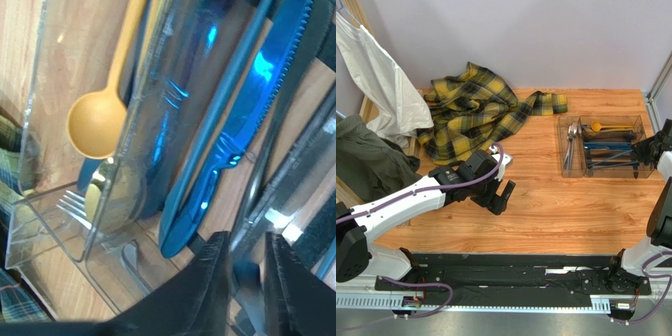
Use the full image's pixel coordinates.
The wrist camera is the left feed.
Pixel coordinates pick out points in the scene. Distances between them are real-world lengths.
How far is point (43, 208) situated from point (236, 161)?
15.1 cm

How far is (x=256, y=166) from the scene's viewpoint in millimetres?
248

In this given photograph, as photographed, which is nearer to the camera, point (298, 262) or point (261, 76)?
point (298, 262)

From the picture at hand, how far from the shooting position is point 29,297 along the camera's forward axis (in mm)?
500

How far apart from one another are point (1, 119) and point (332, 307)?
41.2cm

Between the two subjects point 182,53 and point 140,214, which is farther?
point 140,214

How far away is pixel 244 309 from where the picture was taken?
287mm

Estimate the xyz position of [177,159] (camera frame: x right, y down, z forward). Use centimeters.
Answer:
(0.7, -0.5, 29.0)

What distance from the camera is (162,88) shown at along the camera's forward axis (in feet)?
0.757

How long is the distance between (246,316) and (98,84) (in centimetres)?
19.4

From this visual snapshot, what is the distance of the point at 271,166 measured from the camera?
0.800 ft

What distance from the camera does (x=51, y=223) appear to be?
32.8 cm

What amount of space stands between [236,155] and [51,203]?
15.2cm

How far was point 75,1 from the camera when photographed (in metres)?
0.330

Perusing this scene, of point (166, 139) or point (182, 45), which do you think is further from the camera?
point (166, 139)

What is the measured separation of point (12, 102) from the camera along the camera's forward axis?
17.27 inches

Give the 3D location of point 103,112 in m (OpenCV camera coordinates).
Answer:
(-0.040, -0.035, 0.302)
